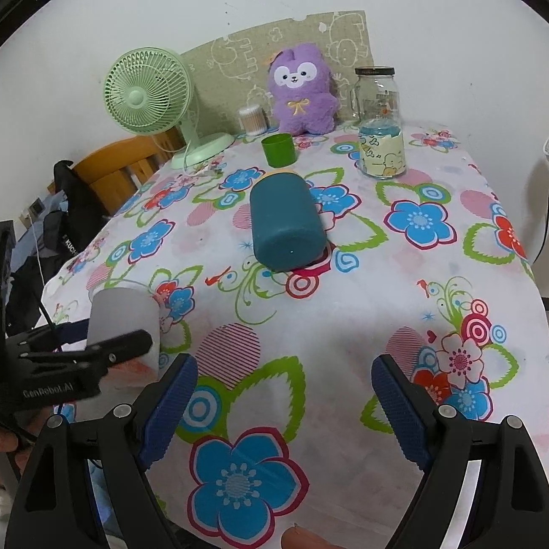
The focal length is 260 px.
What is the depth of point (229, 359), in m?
0.200
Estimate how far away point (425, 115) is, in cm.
43.6
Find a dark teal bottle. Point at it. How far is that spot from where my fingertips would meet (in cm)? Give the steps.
Where the fingertips would meet: at (287, 360), depth ≈ 12.9 cm
Dark teal bottle: at (289, 235), depth ≈ 21.0 cm
Ahead = object depth − fingertip depth = 21.0 − 12.9 = 8.1 cm
Right of the fingertips ≈ 0.3 cm
Down from the fingertips ≈ -8.0 cm
Straight-line distance = √(ahead² + right² + down²) = √(8.1² + 0.3² + (-8.0)²) = 11.4 cm
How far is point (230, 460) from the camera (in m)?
0.147
